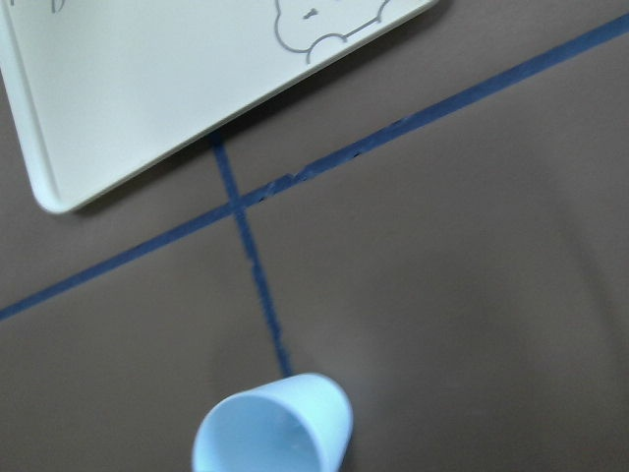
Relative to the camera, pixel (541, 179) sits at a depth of 26.8 centimeters.
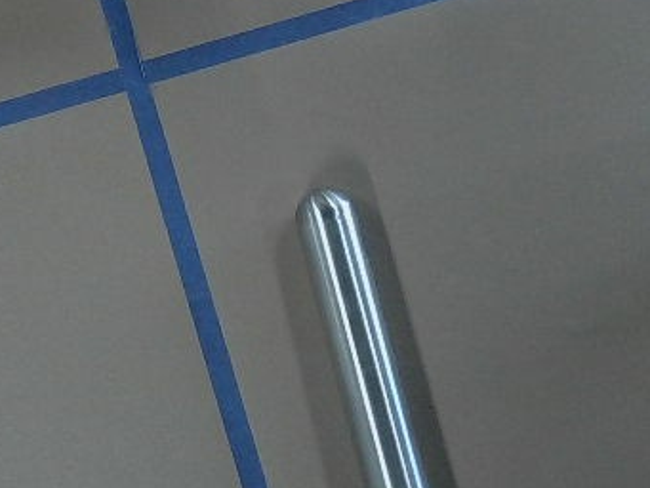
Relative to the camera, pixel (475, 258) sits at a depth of 36.7 centimeters.
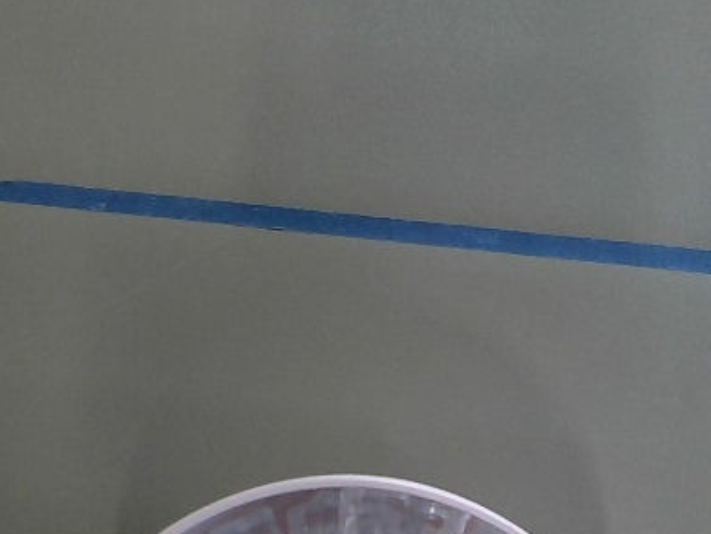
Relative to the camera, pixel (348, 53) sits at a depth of 37.1 centimeters.
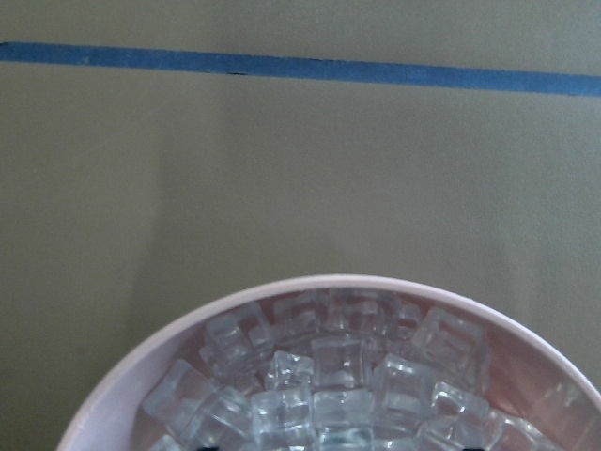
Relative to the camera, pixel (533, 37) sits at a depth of 21.8 centimeters.
